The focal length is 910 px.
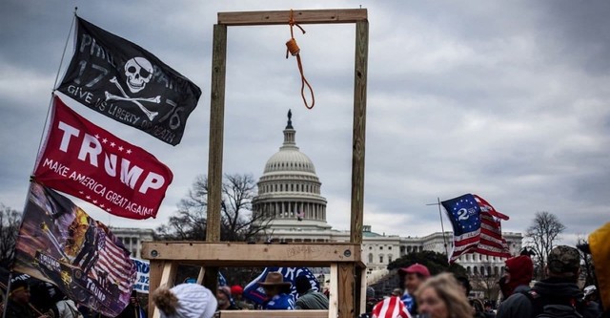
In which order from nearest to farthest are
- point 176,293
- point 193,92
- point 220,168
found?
point 176,293, point 220,168, point 193,92

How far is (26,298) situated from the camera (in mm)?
9414

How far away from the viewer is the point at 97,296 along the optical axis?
8.41m

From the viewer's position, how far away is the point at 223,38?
813 centimetres

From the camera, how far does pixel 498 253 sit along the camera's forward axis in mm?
15562

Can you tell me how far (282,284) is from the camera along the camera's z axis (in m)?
8.64

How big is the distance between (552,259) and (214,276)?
3.41 meters

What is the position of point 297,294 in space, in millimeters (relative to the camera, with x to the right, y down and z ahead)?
(-89, 1687, 11336)

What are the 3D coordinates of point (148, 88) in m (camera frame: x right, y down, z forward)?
(-1.56, -0.70, 9.07)

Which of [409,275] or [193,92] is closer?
[409,275]

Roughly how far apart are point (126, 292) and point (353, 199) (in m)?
2.64

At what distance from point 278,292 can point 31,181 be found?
249cm

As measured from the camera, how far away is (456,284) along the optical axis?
3.98m

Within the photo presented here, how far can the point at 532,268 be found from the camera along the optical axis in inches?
281

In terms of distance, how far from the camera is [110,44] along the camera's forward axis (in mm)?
8891

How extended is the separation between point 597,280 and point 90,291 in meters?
4.90

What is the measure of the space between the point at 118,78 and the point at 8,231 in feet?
243

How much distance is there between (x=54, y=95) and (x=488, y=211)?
371 inches

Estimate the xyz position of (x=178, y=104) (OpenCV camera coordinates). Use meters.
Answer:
(-1.30, -0.56, 9.37)

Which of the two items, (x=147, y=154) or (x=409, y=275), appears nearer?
(x=409, y=275)

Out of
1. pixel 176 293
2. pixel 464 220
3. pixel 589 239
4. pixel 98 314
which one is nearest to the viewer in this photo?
pixel 589 239

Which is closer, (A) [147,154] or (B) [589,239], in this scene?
(B) [589,239]

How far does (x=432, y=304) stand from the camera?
12.9ft
